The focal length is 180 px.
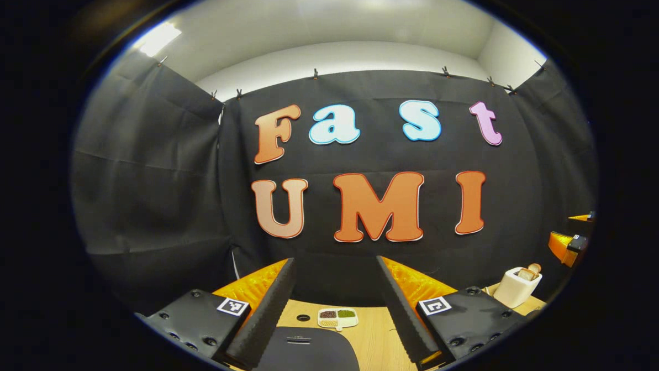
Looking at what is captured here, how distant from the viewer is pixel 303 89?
2.818ft

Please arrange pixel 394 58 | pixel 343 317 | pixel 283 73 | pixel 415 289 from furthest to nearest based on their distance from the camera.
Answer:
pixel 283 73 > pixel 394 58 > pixel 343 317 > pixel 415 289

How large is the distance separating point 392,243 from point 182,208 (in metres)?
0.976

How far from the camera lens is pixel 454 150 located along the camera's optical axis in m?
0.587

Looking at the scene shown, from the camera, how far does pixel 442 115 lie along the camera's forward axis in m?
0.614

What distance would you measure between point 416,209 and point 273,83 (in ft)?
4.028

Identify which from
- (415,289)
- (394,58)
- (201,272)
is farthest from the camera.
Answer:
(394,58)

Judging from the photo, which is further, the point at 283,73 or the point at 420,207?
the point at 283,73

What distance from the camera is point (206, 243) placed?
2.427ft

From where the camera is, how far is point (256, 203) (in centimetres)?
89.0

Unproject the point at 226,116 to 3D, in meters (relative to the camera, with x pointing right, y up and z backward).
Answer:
(-0.716, 0.532, -0.985)

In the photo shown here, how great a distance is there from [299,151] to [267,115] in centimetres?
37.0

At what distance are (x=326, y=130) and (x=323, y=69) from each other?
1.850ft

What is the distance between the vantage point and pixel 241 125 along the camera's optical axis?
972 millimetres

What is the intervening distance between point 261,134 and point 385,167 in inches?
27.39

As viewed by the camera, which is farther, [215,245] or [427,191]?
[215,245]

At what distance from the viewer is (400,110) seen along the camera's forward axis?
676 millimetres

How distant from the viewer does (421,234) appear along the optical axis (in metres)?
0.601

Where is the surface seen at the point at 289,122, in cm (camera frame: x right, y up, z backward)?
(-21.2, 37.2, -85.4)

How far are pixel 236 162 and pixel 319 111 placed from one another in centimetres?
59.4

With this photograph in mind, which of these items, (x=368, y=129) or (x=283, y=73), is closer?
(x=368, y=129)

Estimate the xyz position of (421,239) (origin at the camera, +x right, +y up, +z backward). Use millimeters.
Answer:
(360, -244, -601)

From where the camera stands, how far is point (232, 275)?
878mm
